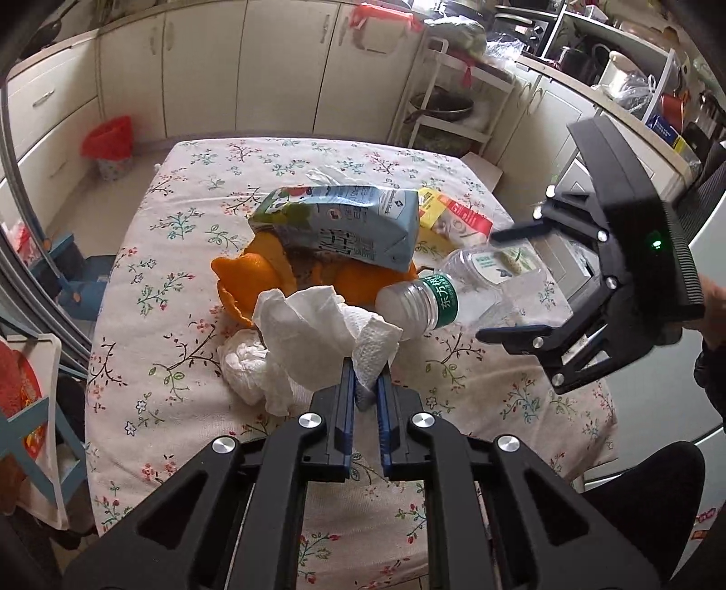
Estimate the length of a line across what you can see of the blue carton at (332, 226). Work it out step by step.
Physical size: about 4.8 cm
Edge pixels: (327, 251), (341, 185)
Size in the image = sqrt((341 - 327)^2 + (251 - 185)^2) = 67 px
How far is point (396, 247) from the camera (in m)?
0.176
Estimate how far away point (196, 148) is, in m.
0.300
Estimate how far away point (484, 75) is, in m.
0.732
